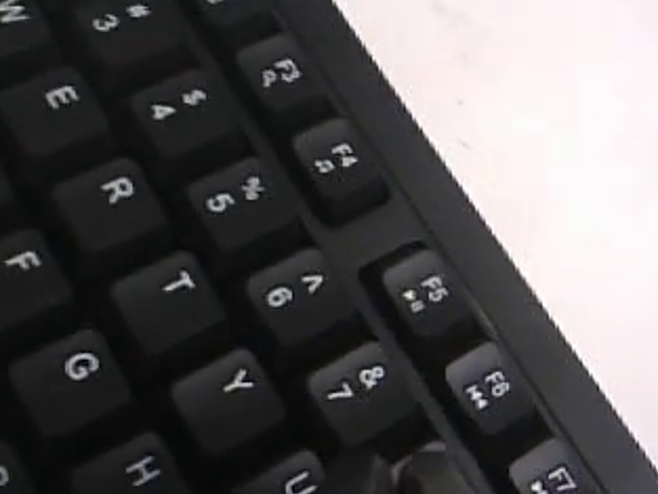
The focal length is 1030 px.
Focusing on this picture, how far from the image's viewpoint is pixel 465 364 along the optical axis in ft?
0.556

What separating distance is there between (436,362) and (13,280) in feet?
0.223

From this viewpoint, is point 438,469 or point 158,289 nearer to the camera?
point 438,469

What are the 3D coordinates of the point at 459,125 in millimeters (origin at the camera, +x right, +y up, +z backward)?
(28, 26, -219)

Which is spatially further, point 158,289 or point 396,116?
point 396,116

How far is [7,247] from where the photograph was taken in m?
0.164

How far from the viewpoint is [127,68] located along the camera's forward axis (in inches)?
7.10

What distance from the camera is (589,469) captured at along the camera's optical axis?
169 mm

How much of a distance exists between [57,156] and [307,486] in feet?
0.220

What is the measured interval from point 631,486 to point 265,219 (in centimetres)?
7.5

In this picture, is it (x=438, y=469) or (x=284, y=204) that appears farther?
(x=284, y=204)

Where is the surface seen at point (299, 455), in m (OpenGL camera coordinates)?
(-0.005, -0.032, -0.159)

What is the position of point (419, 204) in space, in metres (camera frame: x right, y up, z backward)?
(0.016, 0.007, -0.183)

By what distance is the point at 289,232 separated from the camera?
0.175m

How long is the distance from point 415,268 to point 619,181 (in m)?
0.069

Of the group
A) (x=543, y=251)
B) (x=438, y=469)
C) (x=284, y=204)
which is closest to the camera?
(x=438, y=469)

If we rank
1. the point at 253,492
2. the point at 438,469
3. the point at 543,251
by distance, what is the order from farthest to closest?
the point at 543,251, the point at 253,492, the point at 438,469

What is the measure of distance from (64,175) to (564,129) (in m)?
0.108

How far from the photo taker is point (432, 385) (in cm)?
16.9

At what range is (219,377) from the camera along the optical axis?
0.162 meters

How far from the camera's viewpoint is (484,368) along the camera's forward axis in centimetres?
17.0

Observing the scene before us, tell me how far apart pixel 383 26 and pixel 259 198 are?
2.65 inches

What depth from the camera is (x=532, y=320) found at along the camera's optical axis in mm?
178
